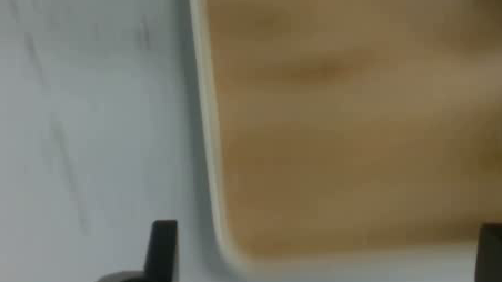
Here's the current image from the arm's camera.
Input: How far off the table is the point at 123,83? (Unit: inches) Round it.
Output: 0 inches
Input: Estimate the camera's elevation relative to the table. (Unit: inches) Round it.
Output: 14 inches
